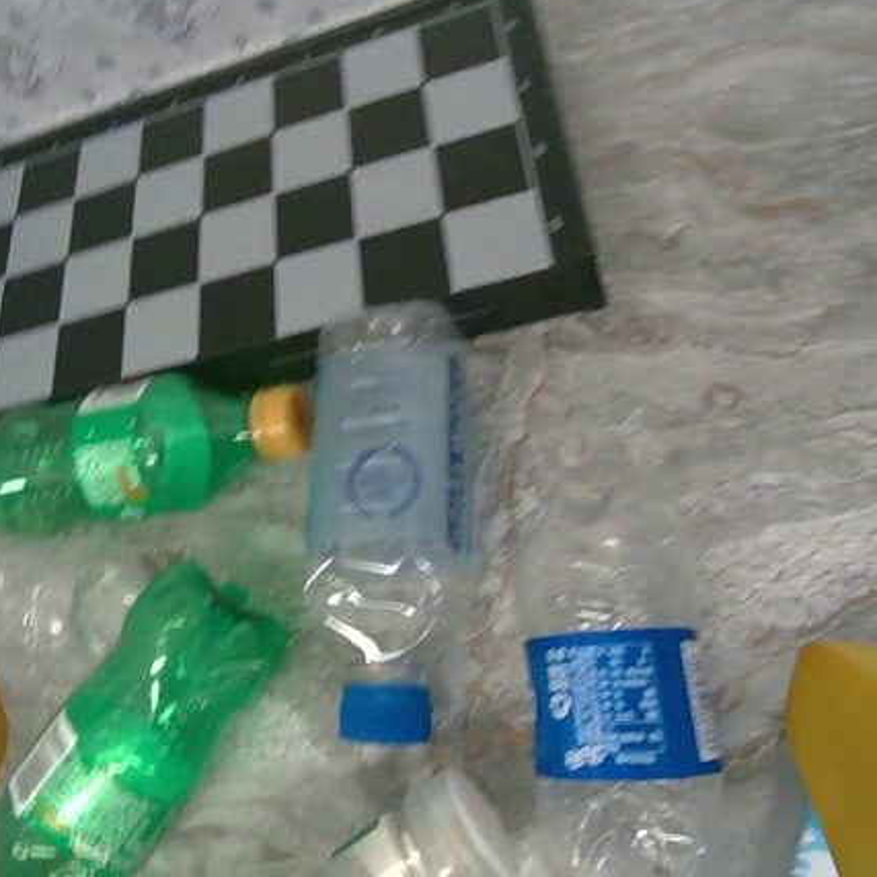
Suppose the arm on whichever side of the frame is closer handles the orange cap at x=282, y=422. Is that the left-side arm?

yes

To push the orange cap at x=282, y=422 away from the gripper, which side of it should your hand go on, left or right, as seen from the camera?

right

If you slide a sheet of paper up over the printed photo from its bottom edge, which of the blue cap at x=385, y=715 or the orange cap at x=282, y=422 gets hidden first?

the blue cap

